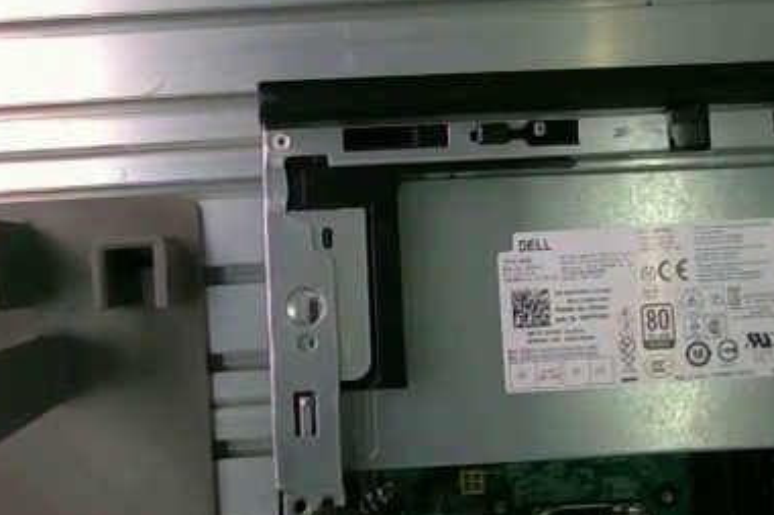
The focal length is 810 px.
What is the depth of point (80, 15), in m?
0.373
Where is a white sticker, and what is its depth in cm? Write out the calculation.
Pixel: (610, 308)
Endpoints: (639, 228), (648, 380)
Size in pixels = sqrt((648 - 639)^2 + (380 - 228)^2) = 152 px
Real size: about 4.1 cm
Distance = focal length * real size / size in pixels = 810 * 4.1 / 152 = 21.8 cm
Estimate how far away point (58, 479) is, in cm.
36.1
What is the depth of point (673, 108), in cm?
20.5
